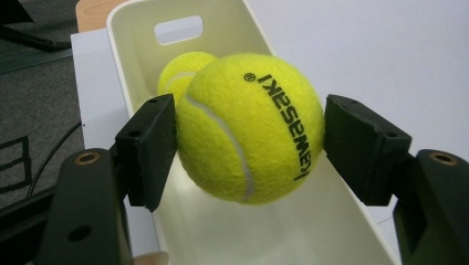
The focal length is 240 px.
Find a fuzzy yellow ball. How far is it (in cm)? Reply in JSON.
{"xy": [251, 127], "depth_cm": 8.2}
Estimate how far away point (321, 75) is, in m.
0.27
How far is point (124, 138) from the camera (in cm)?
6.8
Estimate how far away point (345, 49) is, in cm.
28.7
